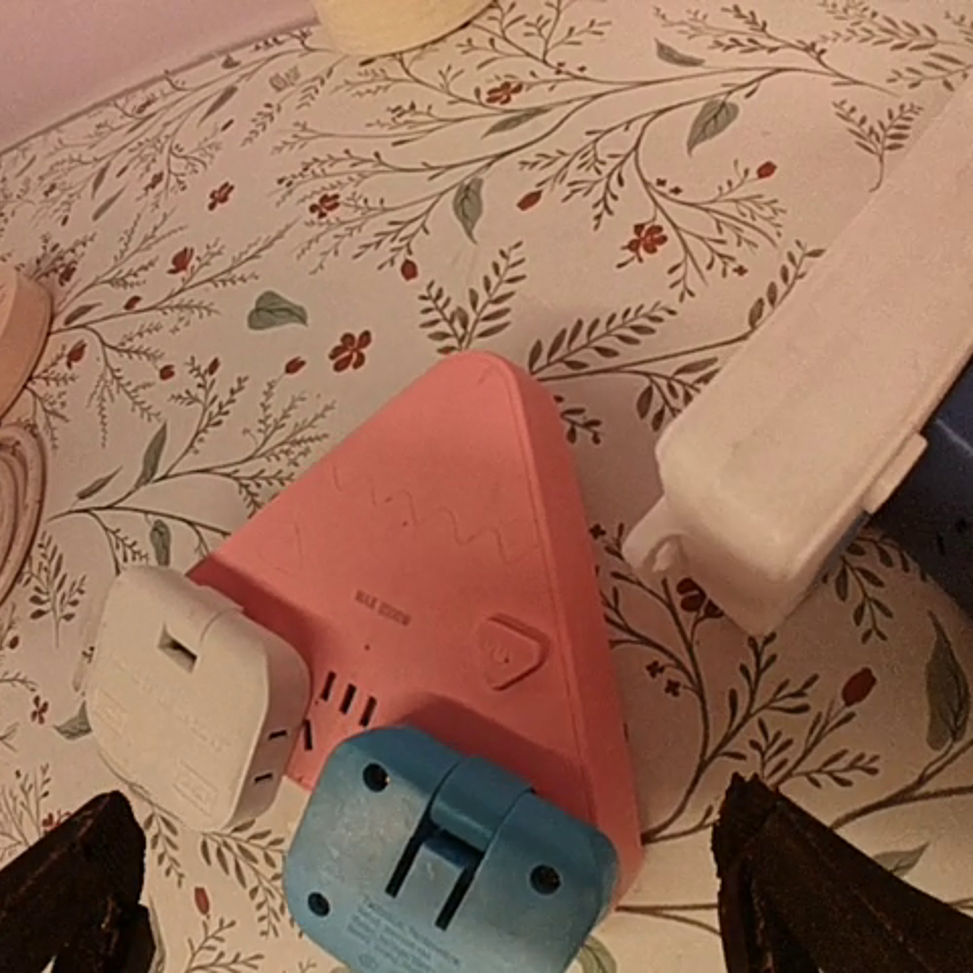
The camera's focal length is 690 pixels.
With a left-right mirroring error, which side of the gripper would the white plug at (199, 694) show up on in the camera image, right or left?
right

If a cover slid in from the right edge of the image, would the white power strip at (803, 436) be hidden before or after the white plug?
before

If you read the image row by row starting at the top edge, which of the white power strip or the white plug comes up first?
the white power strip

A horizontal line sweeps up the photo from the bottom edge. Which of the white power strip or the white plug does it touch first?
the white plug

